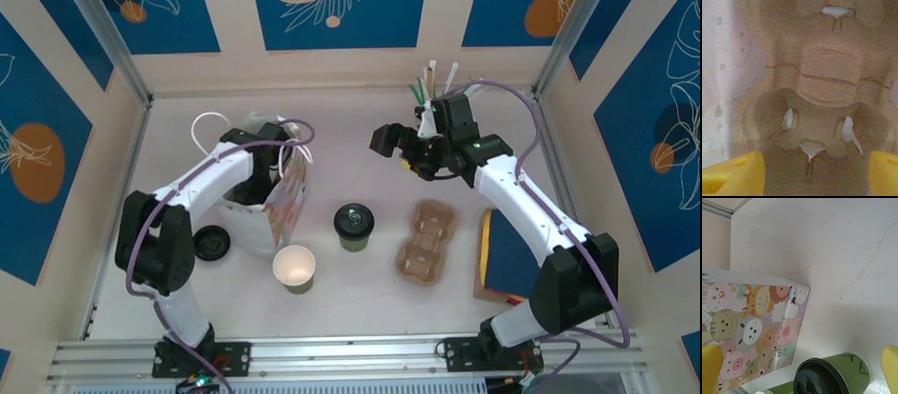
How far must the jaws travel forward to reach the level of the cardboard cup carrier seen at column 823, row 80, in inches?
1.3 inches ahead.

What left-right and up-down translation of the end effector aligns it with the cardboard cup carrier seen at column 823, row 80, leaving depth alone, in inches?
Approximately 0.2 inches right and 1.0 inches up.

